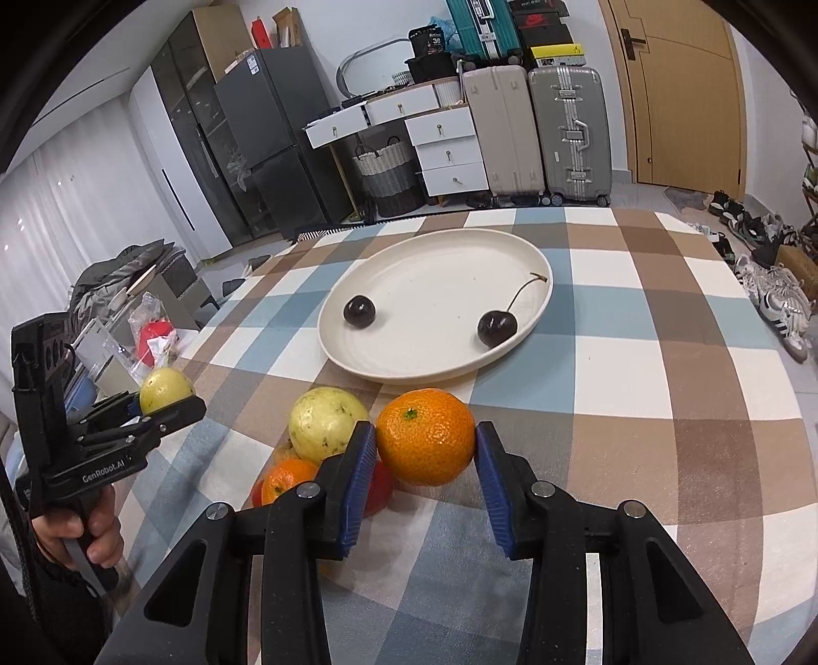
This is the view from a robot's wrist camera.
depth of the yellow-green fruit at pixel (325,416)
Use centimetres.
18.0

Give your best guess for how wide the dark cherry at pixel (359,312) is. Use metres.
0.030

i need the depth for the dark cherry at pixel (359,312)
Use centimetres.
29.7

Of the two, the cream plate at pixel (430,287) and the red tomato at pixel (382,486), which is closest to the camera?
red tomato

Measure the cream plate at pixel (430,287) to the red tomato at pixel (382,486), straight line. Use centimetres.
21.8

